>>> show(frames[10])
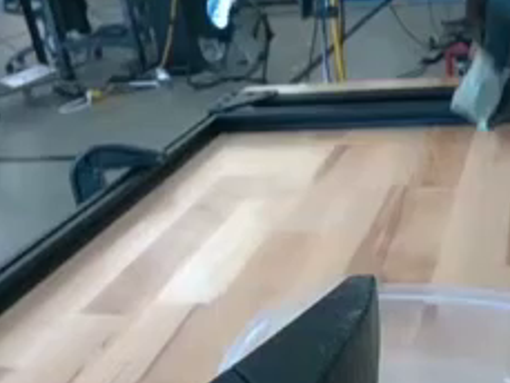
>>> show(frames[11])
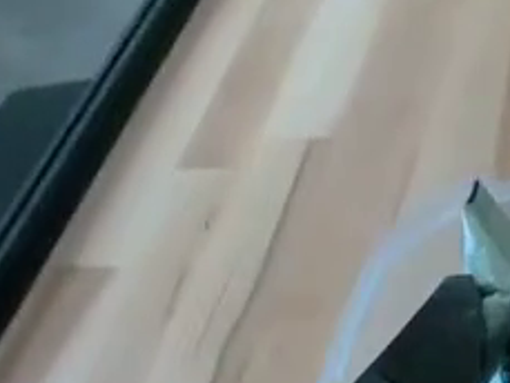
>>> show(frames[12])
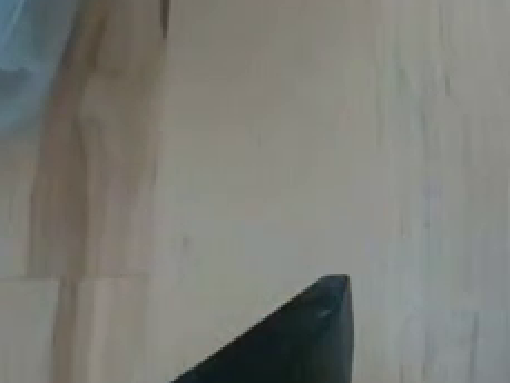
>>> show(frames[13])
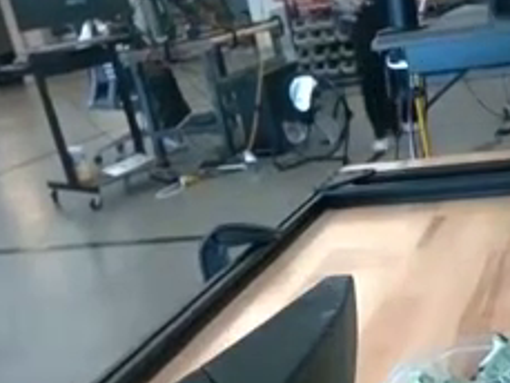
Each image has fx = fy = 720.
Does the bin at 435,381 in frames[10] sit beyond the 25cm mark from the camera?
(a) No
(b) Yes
b

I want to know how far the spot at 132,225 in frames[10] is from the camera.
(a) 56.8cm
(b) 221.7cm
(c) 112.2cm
a

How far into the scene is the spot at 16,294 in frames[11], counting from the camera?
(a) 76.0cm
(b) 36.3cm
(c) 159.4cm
b

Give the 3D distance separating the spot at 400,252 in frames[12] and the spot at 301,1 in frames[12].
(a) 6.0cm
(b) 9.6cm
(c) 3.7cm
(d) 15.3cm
a

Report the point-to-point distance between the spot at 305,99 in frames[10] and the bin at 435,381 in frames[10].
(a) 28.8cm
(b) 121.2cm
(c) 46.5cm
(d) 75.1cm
c

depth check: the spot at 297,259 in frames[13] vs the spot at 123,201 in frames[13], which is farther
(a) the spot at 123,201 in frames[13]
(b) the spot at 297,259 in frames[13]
a

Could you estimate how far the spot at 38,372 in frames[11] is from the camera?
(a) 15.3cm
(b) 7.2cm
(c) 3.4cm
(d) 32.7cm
d

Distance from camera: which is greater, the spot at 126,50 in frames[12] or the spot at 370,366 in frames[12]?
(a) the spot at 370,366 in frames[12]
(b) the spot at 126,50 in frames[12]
b

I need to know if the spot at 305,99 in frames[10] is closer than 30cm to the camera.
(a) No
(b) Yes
a

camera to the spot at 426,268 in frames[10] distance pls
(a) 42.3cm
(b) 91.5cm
a

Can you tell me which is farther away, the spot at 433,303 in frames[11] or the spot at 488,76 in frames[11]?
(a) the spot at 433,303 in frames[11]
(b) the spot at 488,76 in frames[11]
b

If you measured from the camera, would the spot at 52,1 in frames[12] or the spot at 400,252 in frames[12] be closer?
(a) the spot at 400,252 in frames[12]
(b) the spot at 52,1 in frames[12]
a

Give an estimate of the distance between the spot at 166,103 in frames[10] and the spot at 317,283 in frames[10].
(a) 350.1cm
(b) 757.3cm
a

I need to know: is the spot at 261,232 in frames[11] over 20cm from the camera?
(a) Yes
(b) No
a

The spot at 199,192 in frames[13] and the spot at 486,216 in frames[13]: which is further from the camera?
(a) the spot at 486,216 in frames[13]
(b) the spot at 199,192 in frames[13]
b

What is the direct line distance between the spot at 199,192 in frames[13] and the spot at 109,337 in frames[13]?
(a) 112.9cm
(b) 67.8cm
a

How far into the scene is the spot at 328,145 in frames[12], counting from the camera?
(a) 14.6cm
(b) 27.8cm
a

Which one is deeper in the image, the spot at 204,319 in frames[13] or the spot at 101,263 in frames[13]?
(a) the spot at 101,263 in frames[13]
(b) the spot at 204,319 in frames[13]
a

